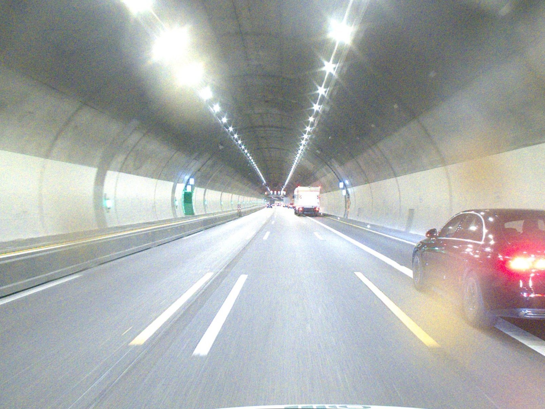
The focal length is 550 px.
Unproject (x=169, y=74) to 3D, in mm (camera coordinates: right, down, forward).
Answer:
(-4871, -5859, 26181)

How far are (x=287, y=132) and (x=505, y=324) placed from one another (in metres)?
46.4

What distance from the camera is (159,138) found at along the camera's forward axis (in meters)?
36.1

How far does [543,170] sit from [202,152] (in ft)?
130

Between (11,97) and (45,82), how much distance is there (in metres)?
1.37

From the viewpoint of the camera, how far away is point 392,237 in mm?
26468

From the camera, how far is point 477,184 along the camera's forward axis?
19.4m

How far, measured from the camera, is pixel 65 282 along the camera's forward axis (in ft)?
33.9

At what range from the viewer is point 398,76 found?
20441 millimetres

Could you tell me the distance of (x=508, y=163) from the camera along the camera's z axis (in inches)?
644

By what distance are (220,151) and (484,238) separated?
51.2 m

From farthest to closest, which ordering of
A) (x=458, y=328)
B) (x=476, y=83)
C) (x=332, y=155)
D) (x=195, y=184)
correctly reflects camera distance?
1. (x=195, y=184)
2. (x=332, y=155)
3. (x=476, y=83)
4. (x=458, y=328)

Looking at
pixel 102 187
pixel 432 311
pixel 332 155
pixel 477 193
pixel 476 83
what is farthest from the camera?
pixel 332 155

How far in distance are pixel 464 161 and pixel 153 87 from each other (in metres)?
15.1

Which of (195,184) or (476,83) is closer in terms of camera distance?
(476,83)

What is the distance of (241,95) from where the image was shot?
3513cm

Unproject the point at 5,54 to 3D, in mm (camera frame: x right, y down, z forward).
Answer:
(-7695, -4126, 16269)

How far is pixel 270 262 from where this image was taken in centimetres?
1394

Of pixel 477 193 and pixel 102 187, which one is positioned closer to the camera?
pixel 477 193

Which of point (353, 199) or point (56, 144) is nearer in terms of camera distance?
point (56, 144)

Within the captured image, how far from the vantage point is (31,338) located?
6.04 metres

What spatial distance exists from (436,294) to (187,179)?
4716cm

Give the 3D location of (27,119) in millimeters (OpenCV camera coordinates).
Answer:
(-8673, -2863, 19937)
